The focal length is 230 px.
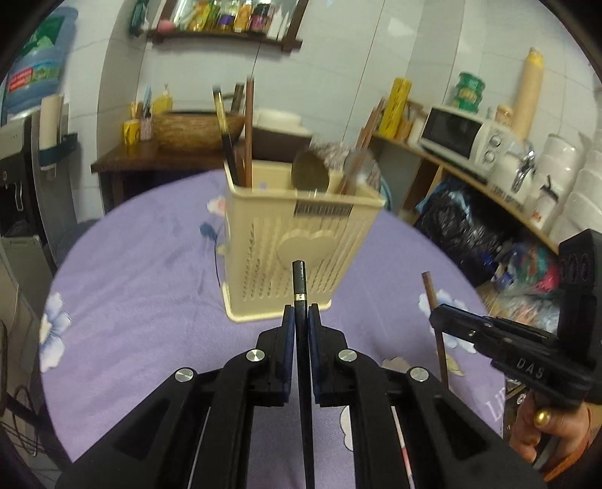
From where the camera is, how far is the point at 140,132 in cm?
74.8

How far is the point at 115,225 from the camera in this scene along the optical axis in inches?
11.87

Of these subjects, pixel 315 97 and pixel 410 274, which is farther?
pixel 315 97

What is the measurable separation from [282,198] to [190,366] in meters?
0.176

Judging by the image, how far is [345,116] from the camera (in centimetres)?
114.5

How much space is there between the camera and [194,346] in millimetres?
201

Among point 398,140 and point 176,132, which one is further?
point 398,140

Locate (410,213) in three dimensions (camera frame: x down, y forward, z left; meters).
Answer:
(-0.208, 1.125, -0.578)

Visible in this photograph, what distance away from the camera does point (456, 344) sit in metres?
0.280

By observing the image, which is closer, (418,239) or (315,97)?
(418,239)

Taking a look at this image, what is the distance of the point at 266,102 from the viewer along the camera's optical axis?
39.01 inches

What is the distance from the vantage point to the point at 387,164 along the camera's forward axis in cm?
128.7

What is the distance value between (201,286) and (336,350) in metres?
0.228

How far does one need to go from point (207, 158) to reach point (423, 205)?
0.815 metres

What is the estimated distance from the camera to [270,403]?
0.066 metres

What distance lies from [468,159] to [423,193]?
15.31 inches

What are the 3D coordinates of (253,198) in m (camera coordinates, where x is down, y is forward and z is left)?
(-0.038, 0.155, 0.033)

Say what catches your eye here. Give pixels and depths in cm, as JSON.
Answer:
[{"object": "cream holder", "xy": [301, 241], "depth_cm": 19.6}, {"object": "black chopstick", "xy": [300, 280], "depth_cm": 12.0}]
